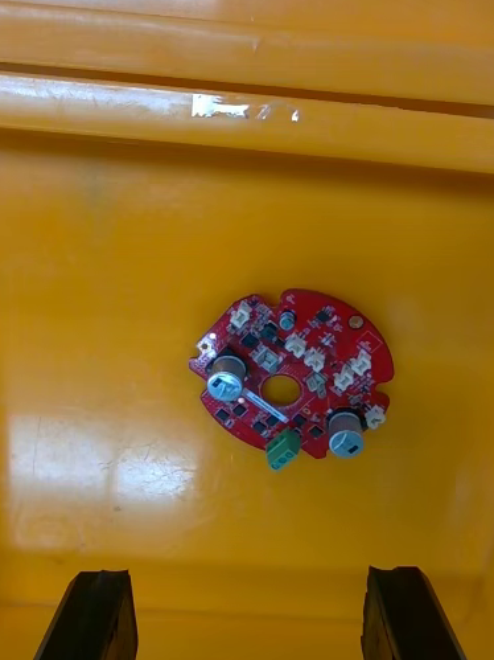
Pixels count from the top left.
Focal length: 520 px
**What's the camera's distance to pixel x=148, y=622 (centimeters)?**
30.8

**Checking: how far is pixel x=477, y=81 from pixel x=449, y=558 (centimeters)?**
25.8

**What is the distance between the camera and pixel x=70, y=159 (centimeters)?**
21.8

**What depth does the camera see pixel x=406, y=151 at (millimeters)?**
156

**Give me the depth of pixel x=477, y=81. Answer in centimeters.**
14.8

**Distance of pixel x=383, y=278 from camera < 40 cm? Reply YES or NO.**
YES

